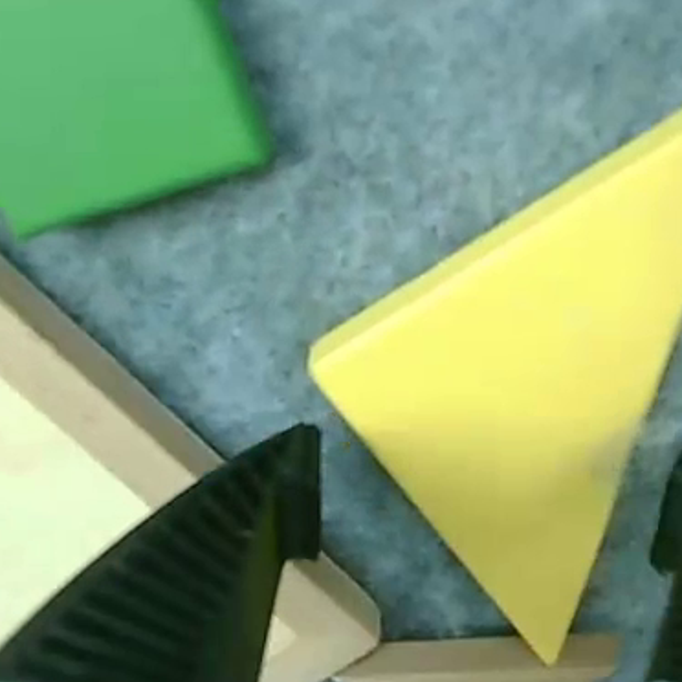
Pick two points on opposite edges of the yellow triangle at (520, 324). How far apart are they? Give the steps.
Real size: about 3.8 cm
Edge pixels: (408, 283), (662, 377)
Apparent size = sqrt((662 - 408)^2 + (377 - 283)^2) = 271 px
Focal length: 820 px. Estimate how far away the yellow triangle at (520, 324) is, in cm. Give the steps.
Depth = focal length * real size / apparent size = 820 * 3.8 / 271 = 11.5 cm
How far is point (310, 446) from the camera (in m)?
0.117
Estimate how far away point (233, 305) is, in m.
0.123
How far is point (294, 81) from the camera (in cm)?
10.9
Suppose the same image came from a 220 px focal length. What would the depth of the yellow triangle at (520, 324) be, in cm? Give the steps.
Depth = focal length * real size / apparent size = 220 * 3.8 / 271 = 3.1 cm
